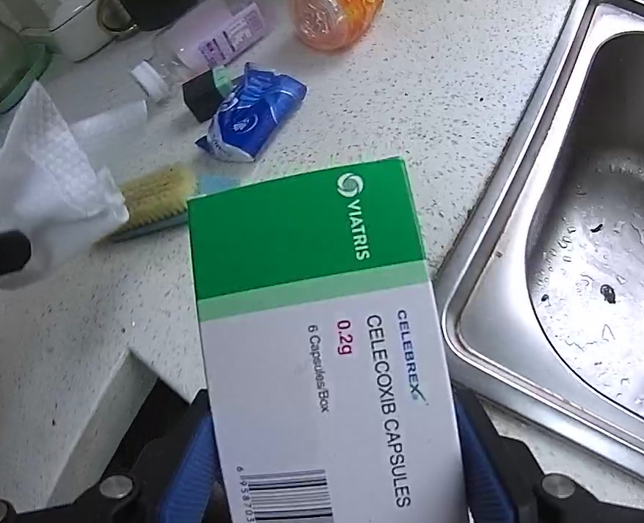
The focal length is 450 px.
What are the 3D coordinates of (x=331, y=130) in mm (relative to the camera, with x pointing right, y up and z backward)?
(6, 92, -302)

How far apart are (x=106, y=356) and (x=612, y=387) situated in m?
0.44

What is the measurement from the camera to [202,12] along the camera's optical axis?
34.9 centimetres

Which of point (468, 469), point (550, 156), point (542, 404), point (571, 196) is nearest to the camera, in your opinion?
point (468, 469)

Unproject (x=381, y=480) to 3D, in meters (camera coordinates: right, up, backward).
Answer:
(0.013, -0.049, -0.090)

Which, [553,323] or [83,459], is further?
[553,323]

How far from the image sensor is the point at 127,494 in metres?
0.07

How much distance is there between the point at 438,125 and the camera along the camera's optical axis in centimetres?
28.1

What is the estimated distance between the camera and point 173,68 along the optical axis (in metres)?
0.34

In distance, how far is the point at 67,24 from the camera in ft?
1.36

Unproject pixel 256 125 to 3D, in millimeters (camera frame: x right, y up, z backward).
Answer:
(-47, 97, -302)

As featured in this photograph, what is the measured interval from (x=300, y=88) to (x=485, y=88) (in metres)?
0.14

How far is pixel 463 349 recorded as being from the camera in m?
0.22

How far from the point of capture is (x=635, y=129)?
38.5 centimetres

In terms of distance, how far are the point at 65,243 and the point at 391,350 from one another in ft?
0.58

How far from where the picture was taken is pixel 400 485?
0.09 metres

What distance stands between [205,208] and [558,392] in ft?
0.64

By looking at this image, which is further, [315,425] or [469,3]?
[469,3]

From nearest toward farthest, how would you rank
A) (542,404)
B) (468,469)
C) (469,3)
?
(468,469)
(542,404)
(469,3)

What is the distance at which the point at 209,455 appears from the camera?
96 mm

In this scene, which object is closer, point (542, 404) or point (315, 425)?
point (315, 425)

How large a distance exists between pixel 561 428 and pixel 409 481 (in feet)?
0.48

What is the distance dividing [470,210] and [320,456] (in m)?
0.20
